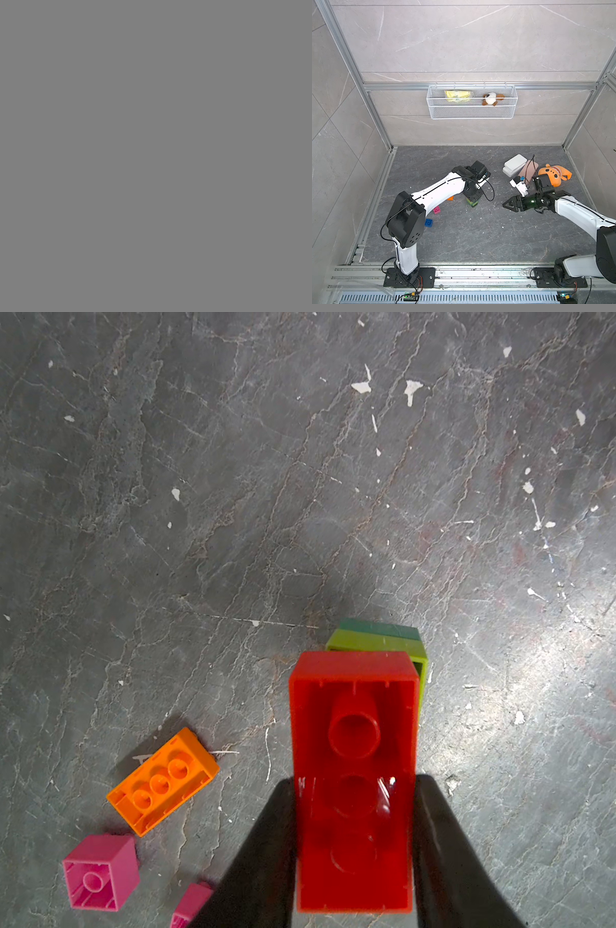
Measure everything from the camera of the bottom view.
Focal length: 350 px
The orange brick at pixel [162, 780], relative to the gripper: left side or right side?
Left, judging by the image.
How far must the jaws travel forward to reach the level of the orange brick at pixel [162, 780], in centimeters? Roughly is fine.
The orange brick at pixel [162, 780]: 8 centimeters.
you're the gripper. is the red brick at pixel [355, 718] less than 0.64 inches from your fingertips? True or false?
False
